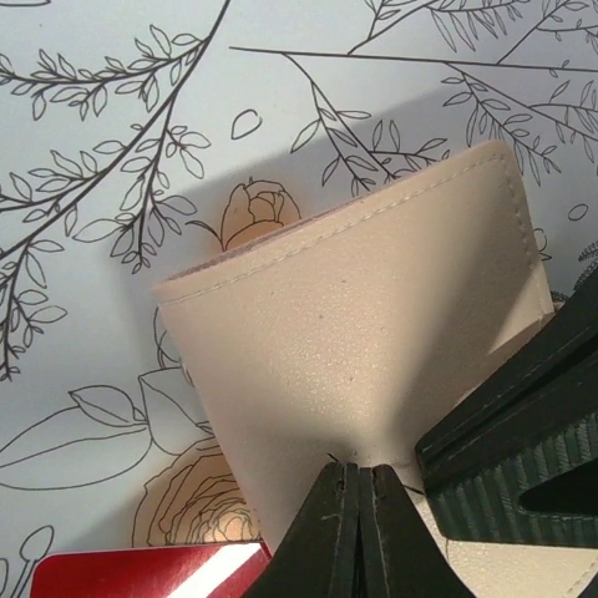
Give the horizontal offset in the image from the fingertips to the red card. A rough figure will do.
Left by 28 millimeters
gripper cam: up or down to line up with the red card?
Down
